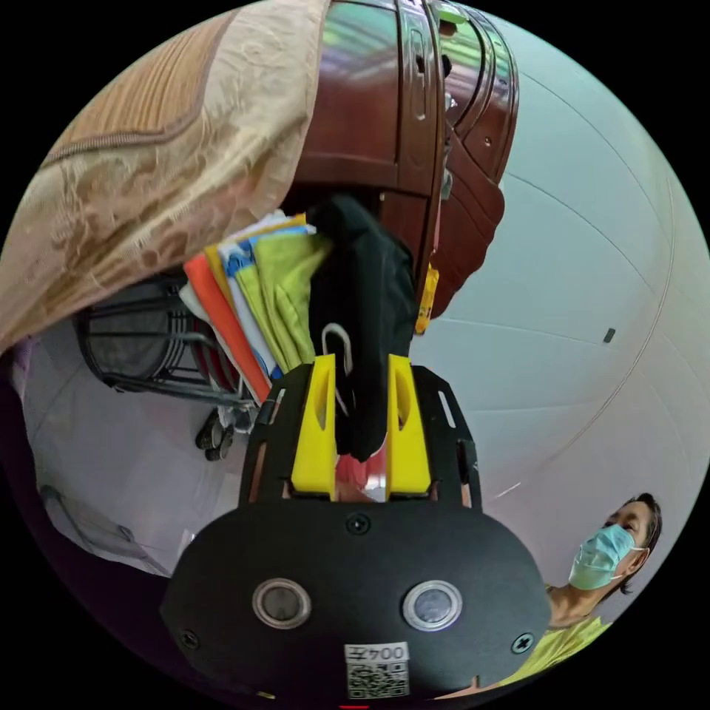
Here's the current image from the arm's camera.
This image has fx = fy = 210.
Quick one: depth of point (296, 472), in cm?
Approx. 6.4 centimetres

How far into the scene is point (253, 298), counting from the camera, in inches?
Approx. 7.5 inches

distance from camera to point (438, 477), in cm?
Approx. 6.3 centimetres

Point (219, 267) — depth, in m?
Approx. 0.191 metres

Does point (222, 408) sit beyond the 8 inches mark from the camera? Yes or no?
Yes

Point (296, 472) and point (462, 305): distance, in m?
Approx. 0.871 metres

